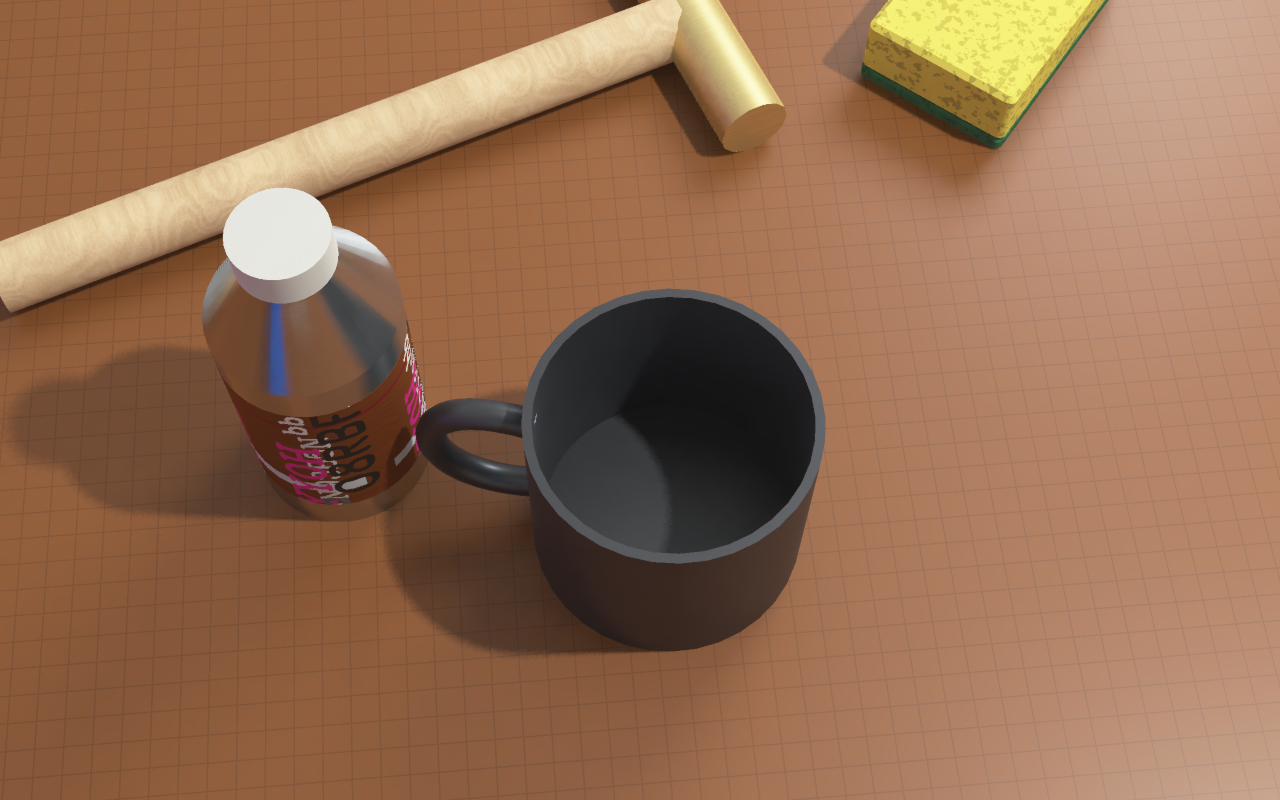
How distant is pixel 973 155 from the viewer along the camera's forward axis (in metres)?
0.667

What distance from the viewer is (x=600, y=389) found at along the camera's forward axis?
1.931 feet

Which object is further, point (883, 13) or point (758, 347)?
point (883, 13)

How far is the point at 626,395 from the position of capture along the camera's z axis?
0.602 m

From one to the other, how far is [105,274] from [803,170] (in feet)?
0.847

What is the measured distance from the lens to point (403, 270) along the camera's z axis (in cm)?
64.2

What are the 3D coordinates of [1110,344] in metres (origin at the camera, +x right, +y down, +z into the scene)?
(0.169, -0.020, 0.632)

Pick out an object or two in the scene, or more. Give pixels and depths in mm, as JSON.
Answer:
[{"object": "bottle", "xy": [316, 357], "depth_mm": 507}]

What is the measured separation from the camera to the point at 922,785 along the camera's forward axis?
0.561 metres

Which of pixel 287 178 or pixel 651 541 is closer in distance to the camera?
pixel 651 541

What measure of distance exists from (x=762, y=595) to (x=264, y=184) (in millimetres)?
233

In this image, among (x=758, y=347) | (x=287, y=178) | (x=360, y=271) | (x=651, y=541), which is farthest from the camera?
(x=287, y=178)

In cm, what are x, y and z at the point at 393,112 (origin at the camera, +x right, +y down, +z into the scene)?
(-9.0, -10.5, 64.2)

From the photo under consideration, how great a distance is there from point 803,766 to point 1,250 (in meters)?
0.327

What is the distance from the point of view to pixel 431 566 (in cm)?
59.2

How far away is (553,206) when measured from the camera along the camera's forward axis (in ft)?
2.150

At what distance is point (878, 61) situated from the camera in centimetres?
66.9

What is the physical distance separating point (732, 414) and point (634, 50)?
0.151 metres
